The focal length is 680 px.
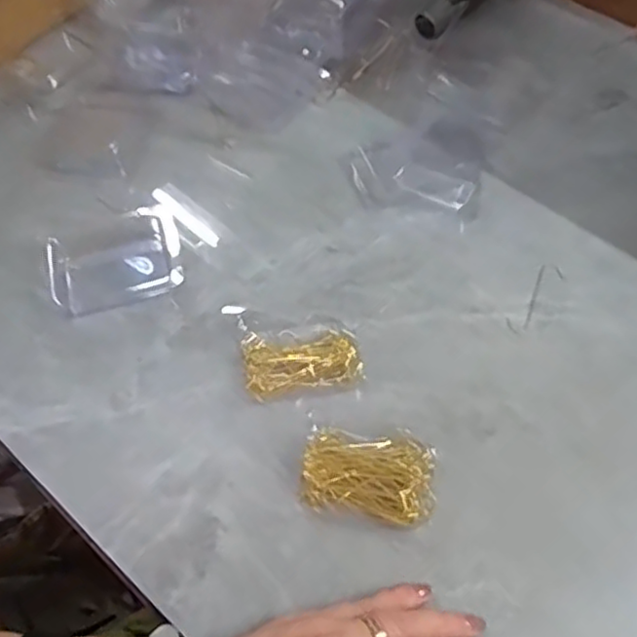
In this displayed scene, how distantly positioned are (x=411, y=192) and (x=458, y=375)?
151 millimetres

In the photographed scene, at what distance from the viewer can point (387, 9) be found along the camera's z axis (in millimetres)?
590

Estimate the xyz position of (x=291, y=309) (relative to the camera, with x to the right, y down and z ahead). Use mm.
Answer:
(-18, -6, 452)

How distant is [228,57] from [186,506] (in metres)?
0.379

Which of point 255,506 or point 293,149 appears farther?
point 293,149

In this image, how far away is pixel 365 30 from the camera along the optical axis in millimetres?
583

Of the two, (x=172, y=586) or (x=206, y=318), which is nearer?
(x=172, y=586)

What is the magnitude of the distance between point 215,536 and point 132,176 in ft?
0.929

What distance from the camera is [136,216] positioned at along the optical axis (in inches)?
19.64

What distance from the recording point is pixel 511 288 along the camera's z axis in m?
0.468

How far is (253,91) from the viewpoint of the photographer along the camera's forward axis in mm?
566

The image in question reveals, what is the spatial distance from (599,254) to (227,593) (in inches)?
13.25

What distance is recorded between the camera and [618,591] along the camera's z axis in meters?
0.367

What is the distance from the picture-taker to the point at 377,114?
1.814ft

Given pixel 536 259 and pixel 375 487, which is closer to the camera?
pixel 375 487

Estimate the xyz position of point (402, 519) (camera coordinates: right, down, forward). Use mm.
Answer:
(46, 110, 372)

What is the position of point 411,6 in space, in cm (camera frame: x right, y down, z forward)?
(8.1, -27.3, 59.8)

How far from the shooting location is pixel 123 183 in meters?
0.518

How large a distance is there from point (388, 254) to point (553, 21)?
30.3 cm

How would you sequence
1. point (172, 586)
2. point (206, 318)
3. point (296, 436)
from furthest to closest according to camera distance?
point (206, 318)
point (296, 436)
point (172, 586)

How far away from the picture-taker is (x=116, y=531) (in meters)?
0.383

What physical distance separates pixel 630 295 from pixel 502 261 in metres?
0.087

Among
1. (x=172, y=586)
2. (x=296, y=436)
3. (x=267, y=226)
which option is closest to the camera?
(x=172, y=586)
